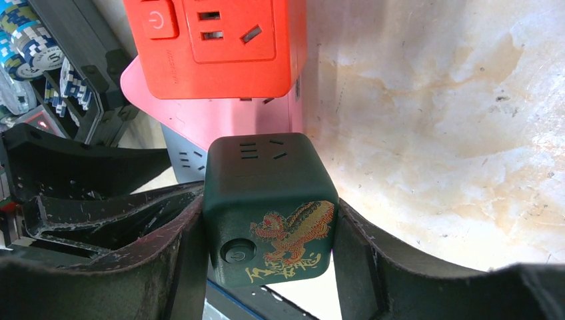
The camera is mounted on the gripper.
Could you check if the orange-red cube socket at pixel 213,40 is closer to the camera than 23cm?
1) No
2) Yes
2
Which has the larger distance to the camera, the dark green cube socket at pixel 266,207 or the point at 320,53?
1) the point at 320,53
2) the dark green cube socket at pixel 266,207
1
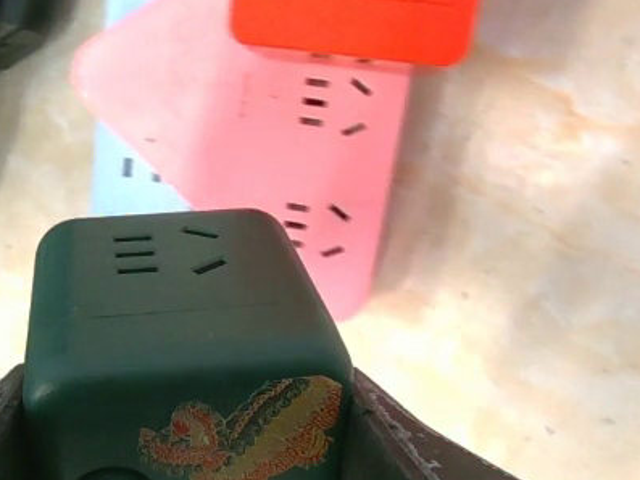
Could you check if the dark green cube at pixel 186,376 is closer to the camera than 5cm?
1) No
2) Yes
1
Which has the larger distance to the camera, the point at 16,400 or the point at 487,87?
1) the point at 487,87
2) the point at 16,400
1
